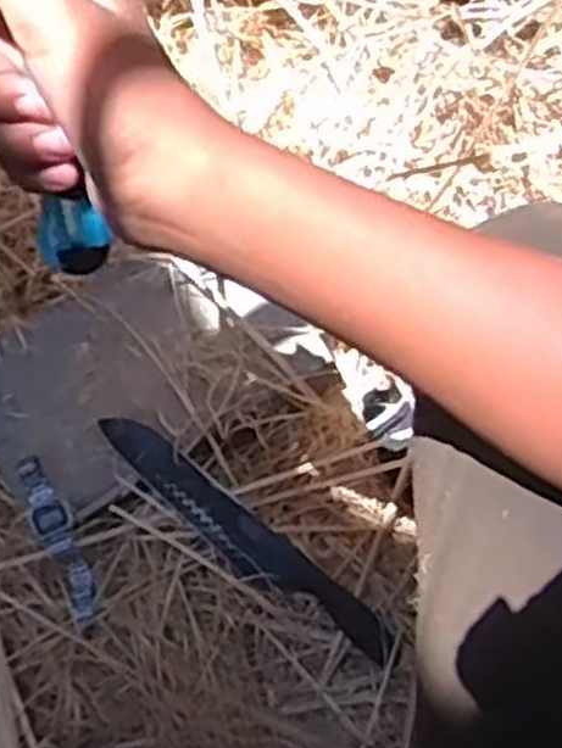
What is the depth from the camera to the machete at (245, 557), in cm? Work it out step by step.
Edges: (98, 421), (392, 660)
Actual size parallel to the image plane ≈ 31.9 cm
Size in pixels = √((392 − 98)² + (660 − 421)²) = 379 px
Focal length ≈ 950 px
Distance = focal length × actual size / size in pixels = 950 × 31.9 / 379 = 80.0 cm
